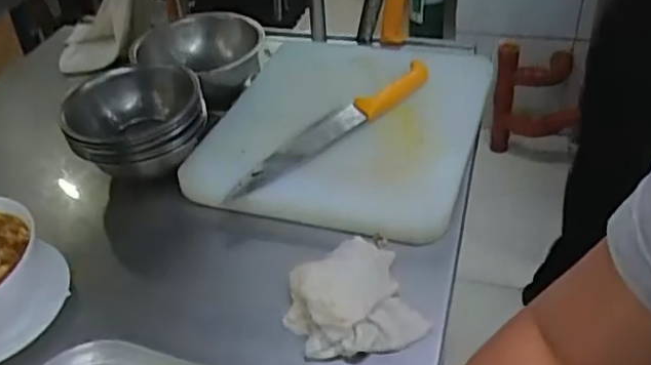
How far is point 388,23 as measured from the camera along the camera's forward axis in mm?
1117

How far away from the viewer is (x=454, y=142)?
91.1 centimetres

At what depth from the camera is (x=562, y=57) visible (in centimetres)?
216.9

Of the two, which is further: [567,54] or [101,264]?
[567,54]

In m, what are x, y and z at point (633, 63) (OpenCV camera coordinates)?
(0.507, -0.197, 1.101)

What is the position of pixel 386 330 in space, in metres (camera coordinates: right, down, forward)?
(0.059, 0.145, 0.643)

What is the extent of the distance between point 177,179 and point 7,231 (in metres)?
0.21

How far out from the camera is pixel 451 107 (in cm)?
94.3

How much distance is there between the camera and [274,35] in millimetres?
1115

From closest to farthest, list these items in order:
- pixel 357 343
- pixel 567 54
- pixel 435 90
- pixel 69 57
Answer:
pixel 357 343 → pixel 435 90 → pixel 69 57 → pixel 567 54

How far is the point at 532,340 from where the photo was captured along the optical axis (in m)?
0.38

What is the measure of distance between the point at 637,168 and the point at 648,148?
0.150 ft

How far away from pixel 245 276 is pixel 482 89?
483mm

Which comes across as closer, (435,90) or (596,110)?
(435,90)

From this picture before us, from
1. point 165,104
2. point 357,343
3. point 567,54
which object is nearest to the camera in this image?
point 357,343

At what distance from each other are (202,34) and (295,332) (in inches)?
21.67

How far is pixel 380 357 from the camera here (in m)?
0.63

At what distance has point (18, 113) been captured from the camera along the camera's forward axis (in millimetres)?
1084

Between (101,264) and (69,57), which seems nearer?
(101,264)

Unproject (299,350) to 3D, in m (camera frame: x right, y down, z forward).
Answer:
(-0.025, 0.161, 0.633)

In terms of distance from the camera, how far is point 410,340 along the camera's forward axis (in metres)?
0.64

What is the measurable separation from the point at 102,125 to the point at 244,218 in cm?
21.9

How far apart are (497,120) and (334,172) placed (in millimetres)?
1505
